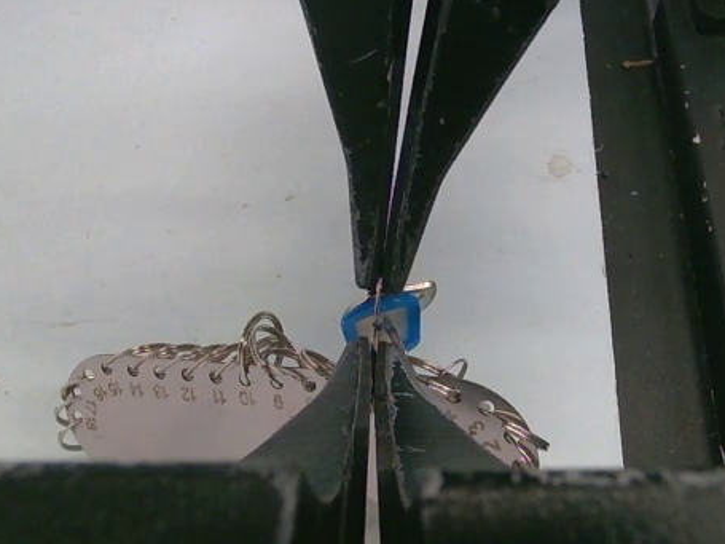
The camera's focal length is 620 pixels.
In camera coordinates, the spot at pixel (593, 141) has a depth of 289 mm.
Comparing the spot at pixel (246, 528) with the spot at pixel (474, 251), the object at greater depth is the spot at pixel (474, 251).
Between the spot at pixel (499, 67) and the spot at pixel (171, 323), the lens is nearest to the spot at pixel (499, 67).
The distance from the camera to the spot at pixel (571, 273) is 247 mm.
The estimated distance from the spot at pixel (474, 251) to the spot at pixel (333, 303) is 62 mm.
